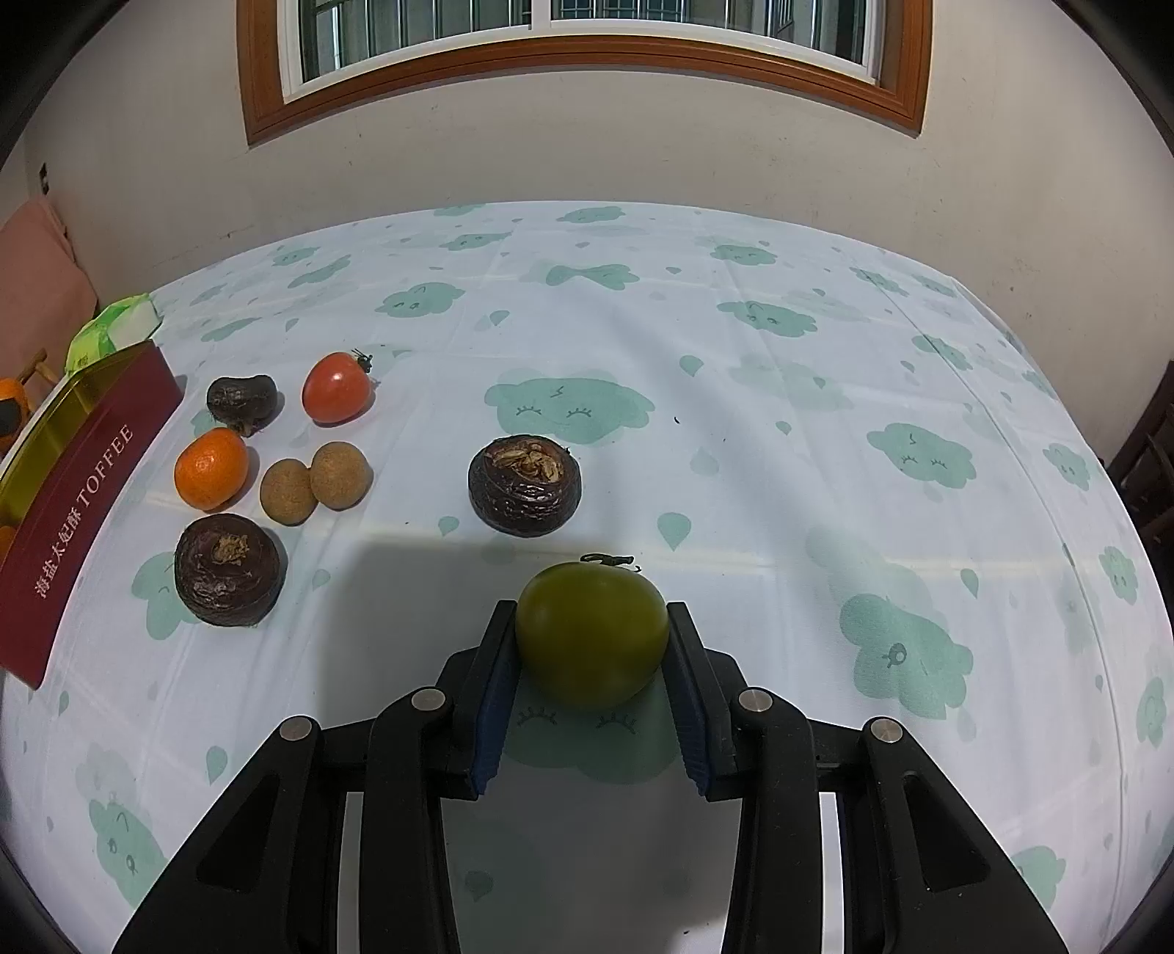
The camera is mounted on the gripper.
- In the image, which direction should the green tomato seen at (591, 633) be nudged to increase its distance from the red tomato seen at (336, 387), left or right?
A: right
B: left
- A
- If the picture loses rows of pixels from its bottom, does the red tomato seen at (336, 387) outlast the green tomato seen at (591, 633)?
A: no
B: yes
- B
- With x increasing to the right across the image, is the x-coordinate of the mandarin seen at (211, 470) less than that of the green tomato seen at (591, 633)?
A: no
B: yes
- B
